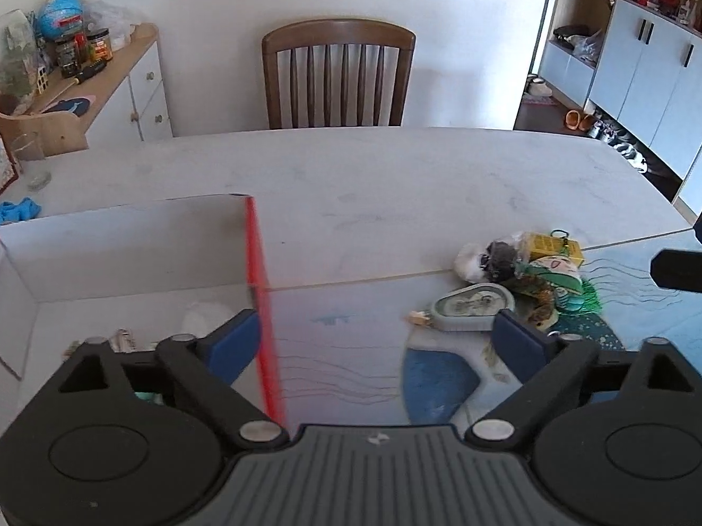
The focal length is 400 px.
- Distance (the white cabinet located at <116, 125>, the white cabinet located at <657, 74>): 2.62 m.
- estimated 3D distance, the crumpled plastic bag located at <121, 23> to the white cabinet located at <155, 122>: 0.32 m.
